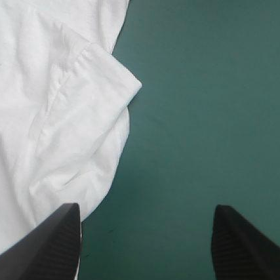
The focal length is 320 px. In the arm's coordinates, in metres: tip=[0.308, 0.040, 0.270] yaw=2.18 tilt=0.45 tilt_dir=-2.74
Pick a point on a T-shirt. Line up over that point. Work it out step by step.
T-shirt: at (14, 131)
Spot straight below the gripper: (123, 190)
Gap right in the picture ≈ -0.101 m
Gap up in the picture ≈ 0.052 m
Picture right, in the arm's axes = (cos(yaw), sin(yaw)) = (cos(2.18), sin(2.18)) = (-0.572, 0.820)
Picture up, in the arm's axes = (-sin(yaw), cos(yaw)) = (-0.820, -0.572)
Move = gap right * picture right + gap up * picture up = -0.101 * (-0.572, 0.820) + 0.052 * (-0.820, -0.572) = (0.015, -0.113) m
New position = tip + move = (0.308, 0.040) + (0.015, -0.113) = (0.323, -0.073) m
Length of the move = sqrt(0.015^2 + (-0.113)^2) = 0.114 m
Lined up already (within 0.02 m)? 0.114 >= 0.02, so no
